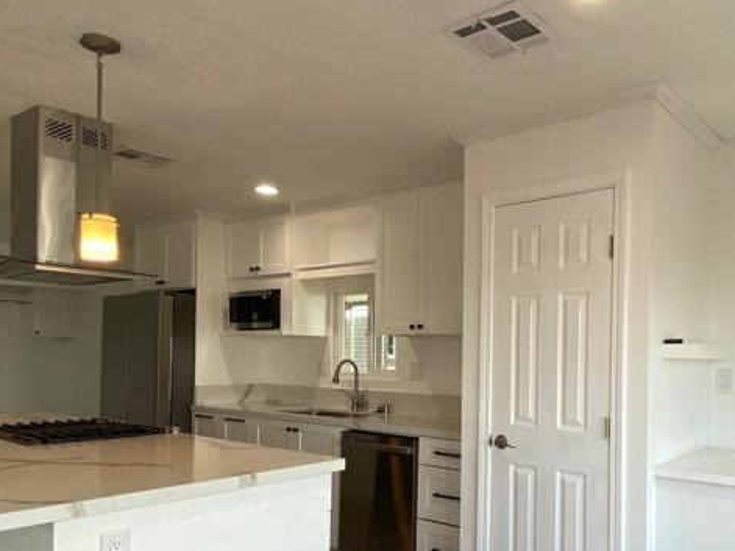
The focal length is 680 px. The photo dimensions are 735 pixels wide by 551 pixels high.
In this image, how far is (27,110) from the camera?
3.37 meters

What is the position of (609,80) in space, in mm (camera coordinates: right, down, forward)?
(953, -744, 2626)

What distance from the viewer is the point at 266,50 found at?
104 inches

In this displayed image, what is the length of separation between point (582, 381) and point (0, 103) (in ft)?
9.17

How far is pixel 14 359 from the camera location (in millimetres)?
8338

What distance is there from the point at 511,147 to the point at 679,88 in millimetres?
779

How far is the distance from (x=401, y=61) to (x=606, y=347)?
1.37m

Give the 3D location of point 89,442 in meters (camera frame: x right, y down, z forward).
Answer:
(-1.13, 0.72, 2.99)

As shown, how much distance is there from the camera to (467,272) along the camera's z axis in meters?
3.25

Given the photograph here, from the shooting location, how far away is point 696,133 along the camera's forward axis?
3.04m

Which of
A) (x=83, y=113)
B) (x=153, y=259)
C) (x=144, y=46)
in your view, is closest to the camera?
(x=144, y=46)

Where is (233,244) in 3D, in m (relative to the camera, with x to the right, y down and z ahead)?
(-1.01, -0.21, 5.69)

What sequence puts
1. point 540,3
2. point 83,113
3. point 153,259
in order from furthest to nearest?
point 153,259
point 83,113
point 540,3

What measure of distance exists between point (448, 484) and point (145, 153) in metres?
2.47

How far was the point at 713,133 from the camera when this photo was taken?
313 cm

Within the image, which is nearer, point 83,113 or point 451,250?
point 83,113

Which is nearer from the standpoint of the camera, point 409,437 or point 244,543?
point 244,543

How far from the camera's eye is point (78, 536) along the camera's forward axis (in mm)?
1879

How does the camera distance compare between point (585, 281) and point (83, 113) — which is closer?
point (585, 281)

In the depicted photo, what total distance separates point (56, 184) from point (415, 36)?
5.54ft

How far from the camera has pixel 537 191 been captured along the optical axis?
3.01 metres

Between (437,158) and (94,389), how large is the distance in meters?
5.89

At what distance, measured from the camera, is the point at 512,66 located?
258 cm
